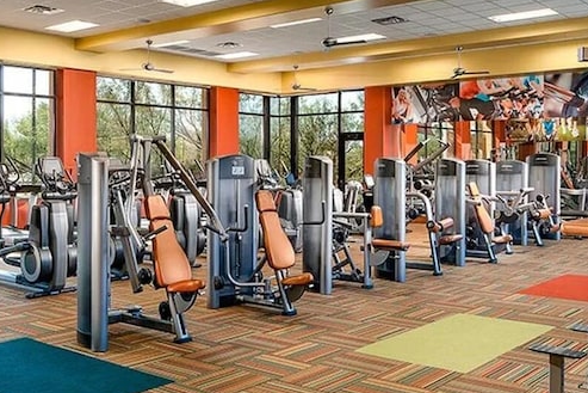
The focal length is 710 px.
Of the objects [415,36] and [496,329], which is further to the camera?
[415,36]

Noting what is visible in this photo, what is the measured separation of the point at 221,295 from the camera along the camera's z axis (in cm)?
651

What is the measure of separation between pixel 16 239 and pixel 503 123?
32.5 feet

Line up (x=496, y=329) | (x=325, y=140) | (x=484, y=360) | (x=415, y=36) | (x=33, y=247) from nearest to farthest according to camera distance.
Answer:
(x=484, y=360) → (x=496, y=329) → (x=33, y=247) → (x=415, y=36) → (x=325, y=140)

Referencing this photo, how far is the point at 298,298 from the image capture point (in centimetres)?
633

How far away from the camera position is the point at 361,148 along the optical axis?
16.6 metres

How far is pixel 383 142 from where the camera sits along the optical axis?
16086 mm

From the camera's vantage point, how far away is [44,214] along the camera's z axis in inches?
281

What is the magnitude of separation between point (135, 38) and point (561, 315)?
830cm

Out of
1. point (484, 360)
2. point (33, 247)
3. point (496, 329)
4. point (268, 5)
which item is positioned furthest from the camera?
point (268, 5)

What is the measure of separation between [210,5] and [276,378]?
6.96 metres

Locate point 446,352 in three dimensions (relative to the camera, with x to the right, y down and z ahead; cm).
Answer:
(108, 110, 505)

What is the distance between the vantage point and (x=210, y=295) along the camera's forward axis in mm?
6436

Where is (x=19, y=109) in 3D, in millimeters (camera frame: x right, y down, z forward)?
(-4940, -1568, 12633)

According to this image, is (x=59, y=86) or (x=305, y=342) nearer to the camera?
(x=305, y=342)

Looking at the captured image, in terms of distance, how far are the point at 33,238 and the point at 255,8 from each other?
466cm

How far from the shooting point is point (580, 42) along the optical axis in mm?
12592

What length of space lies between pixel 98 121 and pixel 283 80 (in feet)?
17.5

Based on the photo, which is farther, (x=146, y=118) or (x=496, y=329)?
(x=146, y=118)

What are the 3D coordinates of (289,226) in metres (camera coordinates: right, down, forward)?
(-0.07, 0.42, 10.01)

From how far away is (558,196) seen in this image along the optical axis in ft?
42.1

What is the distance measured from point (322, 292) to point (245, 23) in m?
4.81

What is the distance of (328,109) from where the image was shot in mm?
17332
